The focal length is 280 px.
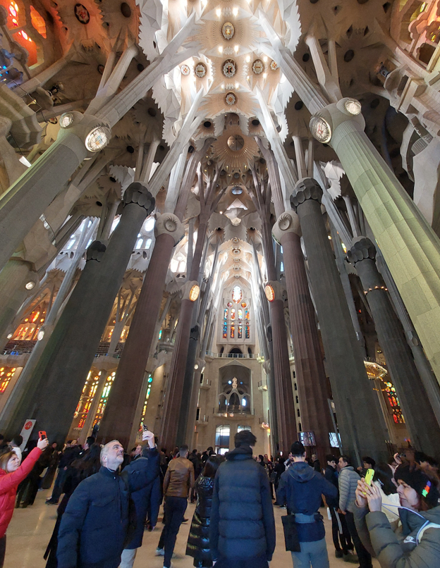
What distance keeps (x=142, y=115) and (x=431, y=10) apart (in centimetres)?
1012

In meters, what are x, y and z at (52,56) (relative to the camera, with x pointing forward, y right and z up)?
(10.53, -6.18, 8.41)

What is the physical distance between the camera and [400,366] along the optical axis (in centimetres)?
934

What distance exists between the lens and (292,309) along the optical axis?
386 inches

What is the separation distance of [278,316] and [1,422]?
14281 mm

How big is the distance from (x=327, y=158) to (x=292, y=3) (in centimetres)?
526

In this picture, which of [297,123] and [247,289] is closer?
[297,123]

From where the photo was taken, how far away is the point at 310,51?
9.49 meters

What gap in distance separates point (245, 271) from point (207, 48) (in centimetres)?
2058

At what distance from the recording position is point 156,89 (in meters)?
11.4

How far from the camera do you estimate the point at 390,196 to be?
516 centimetres

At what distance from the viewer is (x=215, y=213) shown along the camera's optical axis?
23.8 meters

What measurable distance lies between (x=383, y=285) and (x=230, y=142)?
51.0 ft

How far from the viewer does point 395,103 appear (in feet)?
28.8

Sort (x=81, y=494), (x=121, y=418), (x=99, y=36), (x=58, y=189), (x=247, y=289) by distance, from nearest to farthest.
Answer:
(x=81, y=494) < (x=58, y=189) < (x=121, y=418) < (x=99, y=36) < (x=247, y=289)

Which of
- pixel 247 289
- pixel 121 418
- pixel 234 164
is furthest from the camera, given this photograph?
pixel 247 289

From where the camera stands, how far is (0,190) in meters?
4.16

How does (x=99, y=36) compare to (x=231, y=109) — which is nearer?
(x=99, y=36)

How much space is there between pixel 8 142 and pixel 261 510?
7167mm

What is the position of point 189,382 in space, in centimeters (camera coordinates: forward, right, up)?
(1587, -169, -546)

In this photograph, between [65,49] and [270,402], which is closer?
[65,49]

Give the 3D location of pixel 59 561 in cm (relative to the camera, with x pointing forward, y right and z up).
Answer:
(192, -106, -184)

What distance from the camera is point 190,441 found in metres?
17.5
